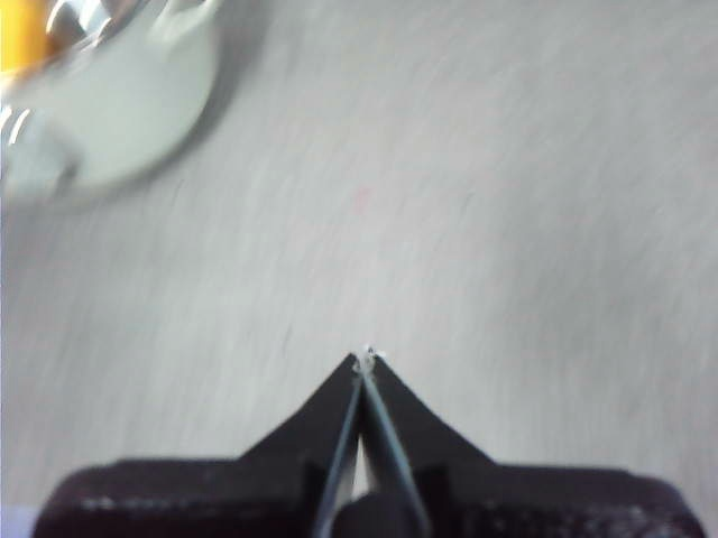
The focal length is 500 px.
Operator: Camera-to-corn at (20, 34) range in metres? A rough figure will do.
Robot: 0.37 m
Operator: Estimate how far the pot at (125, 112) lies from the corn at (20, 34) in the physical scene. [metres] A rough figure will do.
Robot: 0.11 m
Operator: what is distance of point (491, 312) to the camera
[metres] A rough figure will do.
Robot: 0.39 m
